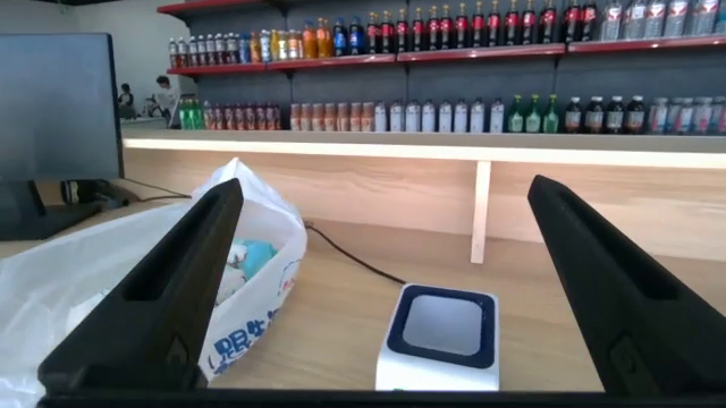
Tell which is farther away: point column 404, row 101 or point column 572, row 39.
A) point column 572, row 39
B) point column 404, row 101
Answer: B
I'm trying to figure out if point column 587, row 113 or point column 230, row 23 is closer to the camera. Which?
A) point column 230, row 23
B) point column 587, row 113
Answer: B
Find which of point column 247, row 84 and point column 491, row 282 lies farther from the camera.
A) point column 491, row 282
B) point column 247, row 84
Answer: B
Quick one: depth of point column 231, row 209?
A) 2.3ft
B) 1.3ft
C) 0.4ft
D) 0.7ft
Answer: C
